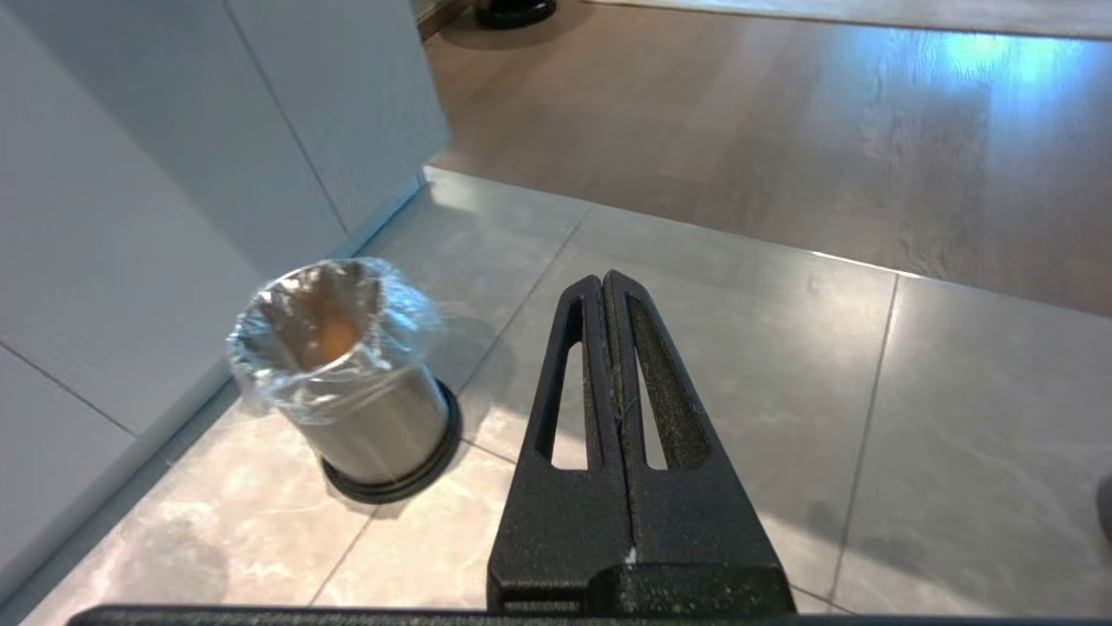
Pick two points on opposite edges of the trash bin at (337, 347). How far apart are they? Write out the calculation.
True size ≈ 35.6 cm
Edge pixels: (273, 282), (448, 461)
Apparent size = sqrt((448 - 273)^2 + (461 - 282)^2) = 250 px
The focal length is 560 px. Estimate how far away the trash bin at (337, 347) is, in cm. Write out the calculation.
Depth = focal length * true size / apparent size = 560 * 35.6 / 250 = 79.7 cm
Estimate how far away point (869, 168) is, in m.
1.148
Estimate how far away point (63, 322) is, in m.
0.705
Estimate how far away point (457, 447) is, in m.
0.861
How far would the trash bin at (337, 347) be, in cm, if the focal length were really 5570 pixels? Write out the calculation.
Depth = focal length * true size / apparent size = 5570 * 35.6 / 250 = 793.2 cm
